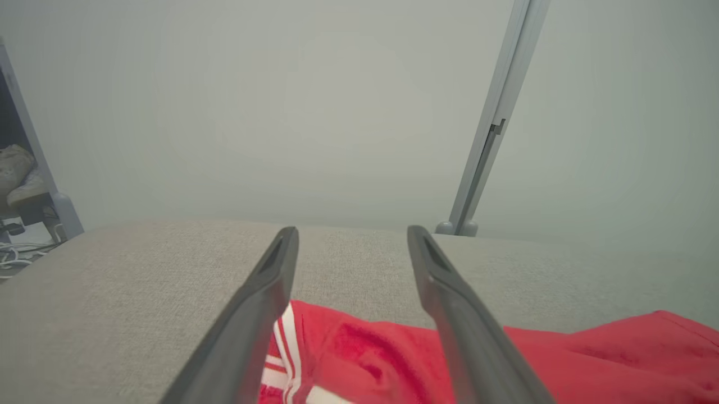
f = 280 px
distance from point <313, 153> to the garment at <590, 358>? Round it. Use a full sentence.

In the real scene, point <313, 153> and the garment at <590, 358> are separated by 56cm, point to point.

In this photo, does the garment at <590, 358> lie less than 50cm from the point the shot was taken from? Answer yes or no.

Yes

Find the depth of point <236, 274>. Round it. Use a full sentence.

The camera is separated from point <236, 274> by 29cm.

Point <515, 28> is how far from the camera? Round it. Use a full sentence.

From where the picture was taken, point <515, 28> is about 52cm away.

